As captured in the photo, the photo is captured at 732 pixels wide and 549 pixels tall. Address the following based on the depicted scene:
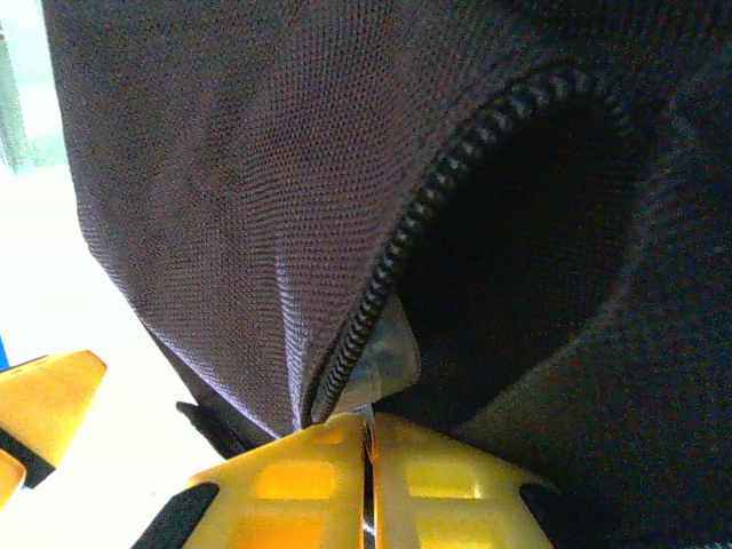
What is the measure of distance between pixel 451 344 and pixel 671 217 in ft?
0.13

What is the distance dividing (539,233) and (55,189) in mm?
529

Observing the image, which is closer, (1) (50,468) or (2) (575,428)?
(2) (575,428)

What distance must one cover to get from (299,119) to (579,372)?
0.06 meters

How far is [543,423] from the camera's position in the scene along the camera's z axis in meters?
0.06

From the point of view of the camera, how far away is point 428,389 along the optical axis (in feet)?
0.28

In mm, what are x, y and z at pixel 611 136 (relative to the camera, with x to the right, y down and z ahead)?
(29, -16, 53)

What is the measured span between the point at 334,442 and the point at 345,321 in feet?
0.08

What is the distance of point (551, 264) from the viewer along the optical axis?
2.56 inches

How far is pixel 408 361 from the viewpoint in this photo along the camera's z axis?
0.281 ft

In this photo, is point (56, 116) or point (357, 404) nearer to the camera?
point (357, 404)

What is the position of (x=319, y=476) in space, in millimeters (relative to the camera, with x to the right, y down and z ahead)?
(-7, 32, 72)

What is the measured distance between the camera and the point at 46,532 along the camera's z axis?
616 millimetres

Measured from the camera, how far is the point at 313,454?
73 millimetres

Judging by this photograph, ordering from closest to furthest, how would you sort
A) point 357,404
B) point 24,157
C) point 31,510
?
1. point 357,404
2. point 24,157
3. point 31,510

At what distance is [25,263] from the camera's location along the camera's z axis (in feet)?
1.96

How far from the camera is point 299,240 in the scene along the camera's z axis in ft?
0.25

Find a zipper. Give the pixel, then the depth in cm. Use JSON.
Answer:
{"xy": [458, 160], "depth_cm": 5.3}
